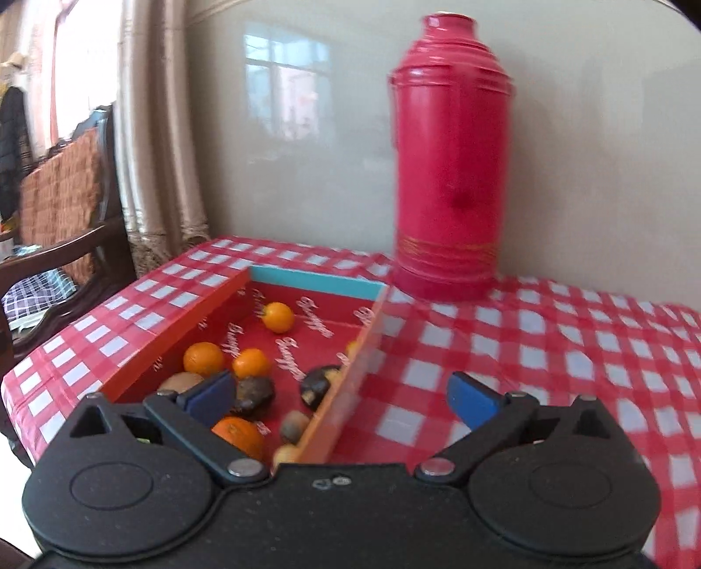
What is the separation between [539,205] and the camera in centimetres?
40.5

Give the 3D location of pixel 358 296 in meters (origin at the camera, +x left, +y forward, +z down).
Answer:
(-0.016, 0.333, -0.001)

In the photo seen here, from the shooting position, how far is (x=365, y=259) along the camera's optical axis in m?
0.500

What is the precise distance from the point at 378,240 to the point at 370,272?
109mm

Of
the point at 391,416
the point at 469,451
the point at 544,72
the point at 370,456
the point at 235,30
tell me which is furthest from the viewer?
the point at 235,30

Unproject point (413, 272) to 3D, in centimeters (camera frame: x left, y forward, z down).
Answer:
(-8.6, 39.0, -3.0)

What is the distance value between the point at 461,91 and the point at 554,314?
28.0 cm

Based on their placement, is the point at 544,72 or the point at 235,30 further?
the point at 235,30

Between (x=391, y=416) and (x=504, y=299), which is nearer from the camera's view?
(x=391, y=416)

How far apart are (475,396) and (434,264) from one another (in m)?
0.281

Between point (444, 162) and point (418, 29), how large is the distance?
26.7 centimetres

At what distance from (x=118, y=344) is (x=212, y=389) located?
31.5cm

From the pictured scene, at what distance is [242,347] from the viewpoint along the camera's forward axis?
1.053 feet

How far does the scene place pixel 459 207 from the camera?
1.068 ft

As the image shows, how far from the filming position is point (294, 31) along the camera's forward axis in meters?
0.428

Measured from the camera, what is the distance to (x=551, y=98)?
12.78 inches

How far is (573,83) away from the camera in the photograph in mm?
296

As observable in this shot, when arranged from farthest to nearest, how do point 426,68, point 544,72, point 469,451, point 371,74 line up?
point 371,74
point 544,72
point 426,68
point 469,451

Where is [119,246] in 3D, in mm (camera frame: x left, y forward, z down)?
(548, 659, -127)

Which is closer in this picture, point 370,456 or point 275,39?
point 370,456

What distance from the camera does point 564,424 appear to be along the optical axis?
2.61 inches

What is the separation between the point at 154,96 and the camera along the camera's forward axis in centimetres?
49.2

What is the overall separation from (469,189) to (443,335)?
158mm
